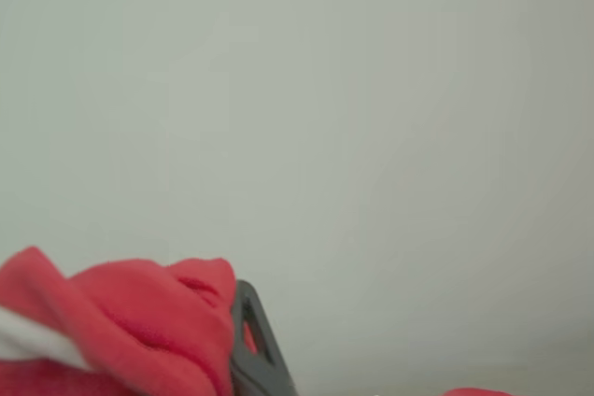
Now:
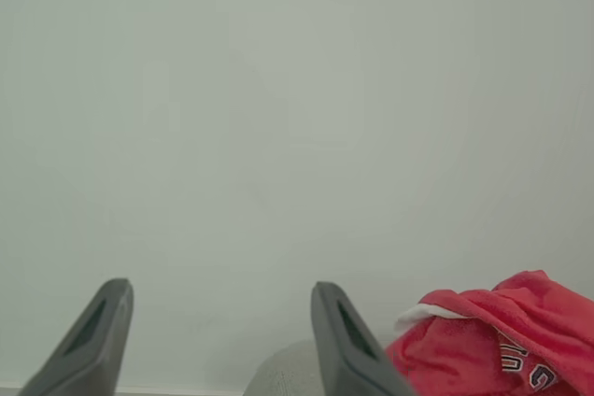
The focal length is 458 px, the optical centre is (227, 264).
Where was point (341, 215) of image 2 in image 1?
[272, 272]
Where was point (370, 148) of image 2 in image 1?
[287, 203]
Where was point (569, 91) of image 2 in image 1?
[471, 115]
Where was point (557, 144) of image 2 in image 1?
[471, 167]
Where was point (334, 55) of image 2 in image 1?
[232, 121]
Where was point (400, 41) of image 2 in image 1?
[294, 97]
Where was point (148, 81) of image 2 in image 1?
[50, 175]
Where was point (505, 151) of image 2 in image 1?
[422, 183]
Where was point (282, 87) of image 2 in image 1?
[186, 159]
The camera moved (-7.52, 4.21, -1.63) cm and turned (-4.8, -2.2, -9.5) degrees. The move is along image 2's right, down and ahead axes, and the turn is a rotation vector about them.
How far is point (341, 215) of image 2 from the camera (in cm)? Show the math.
In image 1: (272, 272)
Lens distortion: small
With the camera's turn undone = (272, 272) rotated by (4.8, 2.2, 9.5) degrees = (291, 243)
Shift in x = 291 - 341 = -50 px
Pixels from centre = 291 - 227 = 64 px
Depth = (focal length × move right - pixels from centre × move ahead) / shift = (458 × (-7.52) - 64 × (-1.63)) / (-50) = (-3444.16 - (-104.32)) / (-50) = -3339.84 / (-50) = 66.8 cm
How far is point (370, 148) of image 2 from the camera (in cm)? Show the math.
In image 1: (287, 203)
Lens distortion: small
With the camera's turn undone = (287, 203) rotated by (4.8, 2.2, 9.5) degrees = (319, 176)
Shift in x = 319 - 370 = -51 px
Pixels from centre = 319 - 227 = 92 px
Depth = (focal length × move right - pixels from centre × move ahead) / shift = (458 × (-7.52) - 92 × (-1.63)) / (-51) = (-3444.16 - (-149.96)) / (-51) = -3294.2 / (-51) = 64.6 cm
